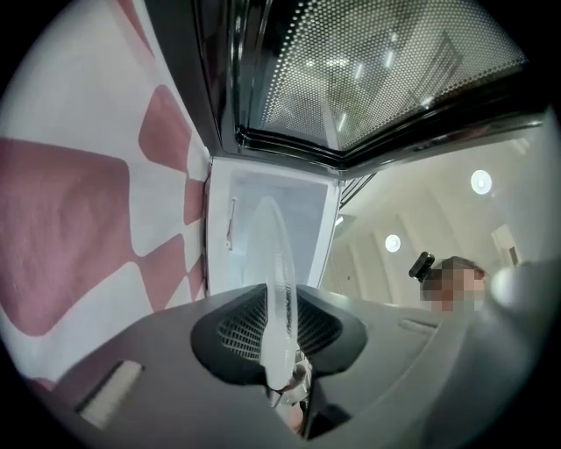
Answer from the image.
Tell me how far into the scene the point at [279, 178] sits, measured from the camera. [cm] 22.3 centimeters.
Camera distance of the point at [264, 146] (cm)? 15.3 centimeters.
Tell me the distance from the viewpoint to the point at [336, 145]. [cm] 15.0 centimeters.
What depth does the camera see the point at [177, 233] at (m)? 0.123 meters.
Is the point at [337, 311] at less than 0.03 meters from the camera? No.
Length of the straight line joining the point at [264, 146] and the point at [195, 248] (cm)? 17.7 centimeters.
